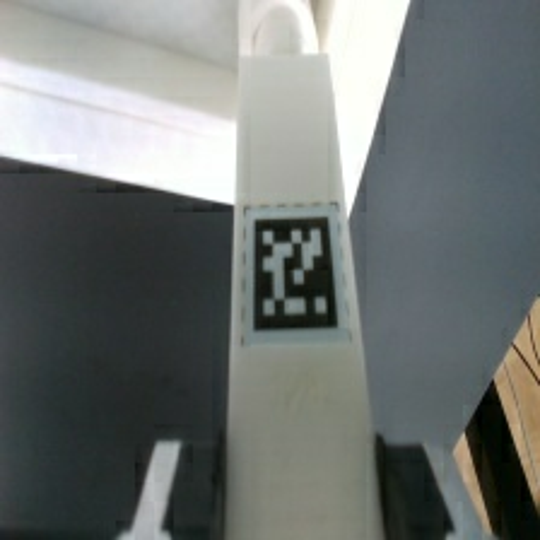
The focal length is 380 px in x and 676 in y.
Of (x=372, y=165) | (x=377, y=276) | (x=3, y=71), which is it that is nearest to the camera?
(x=3, y=71)

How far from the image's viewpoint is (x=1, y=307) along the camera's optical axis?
0.788 feet

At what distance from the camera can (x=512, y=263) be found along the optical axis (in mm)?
263

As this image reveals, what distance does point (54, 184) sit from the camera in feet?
0.679

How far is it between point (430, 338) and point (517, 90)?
0.119m

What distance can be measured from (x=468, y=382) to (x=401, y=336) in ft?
0.258

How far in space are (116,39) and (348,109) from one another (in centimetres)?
10.6

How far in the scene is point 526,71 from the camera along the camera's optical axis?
0.662 feet

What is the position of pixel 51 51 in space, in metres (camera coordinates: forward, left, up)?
(0.163, 0.095, 0.051)

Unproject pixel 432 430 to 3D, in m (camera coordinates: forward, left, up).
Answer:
(0.344, -0.143, -0.083)

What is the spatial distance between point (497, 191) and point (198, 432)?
238 millimetres

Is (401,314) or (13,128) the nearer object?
(13,128)

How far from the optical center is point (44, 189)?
20.7 centimetres

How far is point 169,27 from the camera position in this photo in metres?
0.175

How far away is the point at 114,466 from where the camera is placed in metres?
0.325

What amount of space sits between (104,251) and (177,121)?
0.287 feet

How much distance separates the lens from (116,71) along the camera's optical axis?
0.168 metres

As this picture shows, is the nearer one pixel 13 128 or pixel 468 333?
pixel 13 128

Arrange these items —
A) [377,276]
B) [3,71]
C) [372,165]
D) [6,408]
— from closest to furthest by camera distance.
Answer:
1. [3,71]
2. [372,165]
3. [377,276]
4. [6,408]

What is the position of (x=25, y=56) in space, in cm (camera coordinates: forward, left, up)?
(15.9, 10.3, 4.9)

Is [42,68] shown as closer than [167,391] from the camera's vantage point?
Yes

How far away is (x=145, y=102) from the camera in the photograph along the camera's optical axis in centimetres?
16.8

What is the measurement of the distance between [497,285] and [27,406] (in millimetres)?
344
